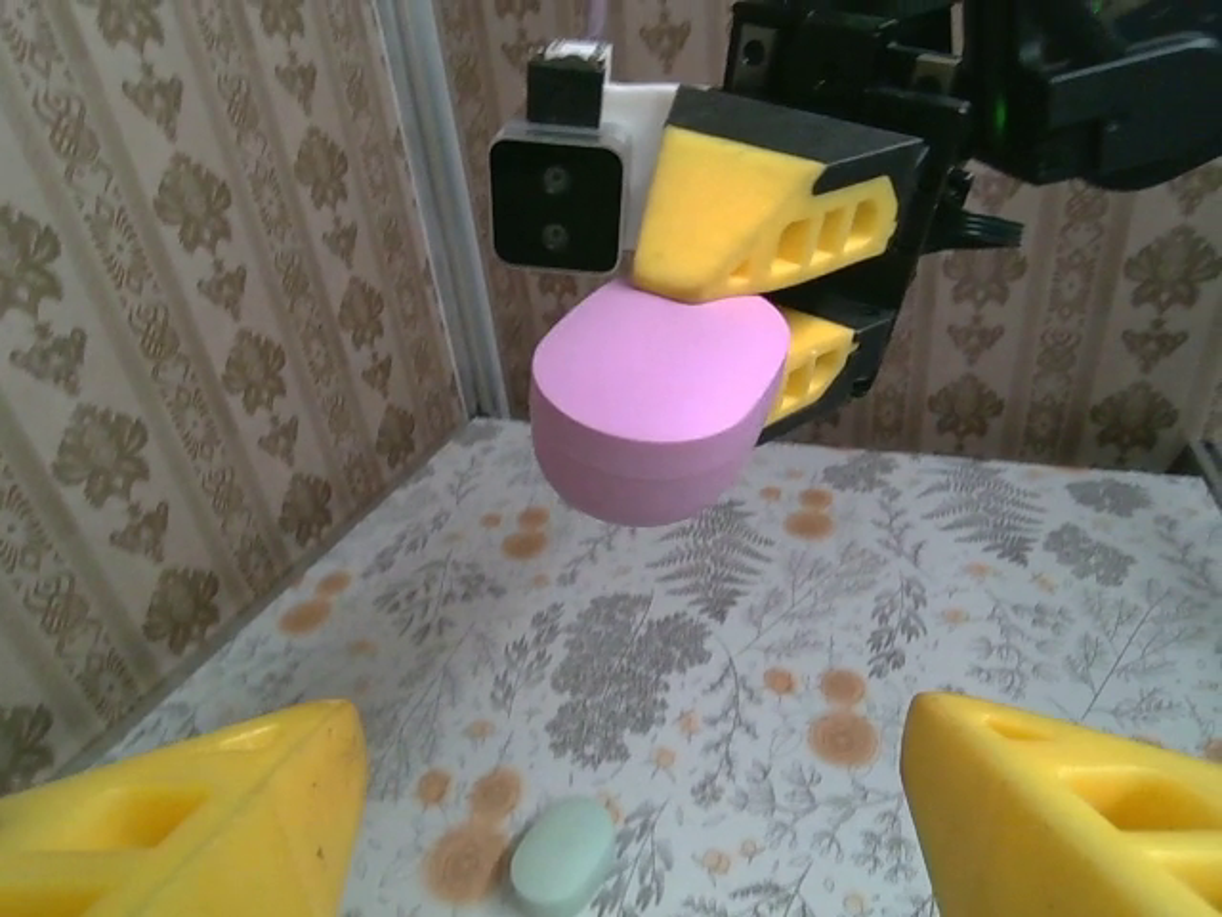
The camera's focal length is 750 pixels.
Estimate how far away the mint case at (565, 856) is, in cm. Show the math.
Actual size ~ 4.5 cm
Edges: (528, 827), (601, 885)
Size in the image = sqrt((601 - 528)**2 + (885 - 827)**2) = 93 px
Depth = focal length * actual size / size in the image = 750 * 4.5 / 93 = 36.3 cm
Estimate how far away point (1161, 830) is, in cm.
6.5
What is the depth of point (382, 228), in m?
0.74
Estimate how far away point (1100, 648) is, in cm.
46.8
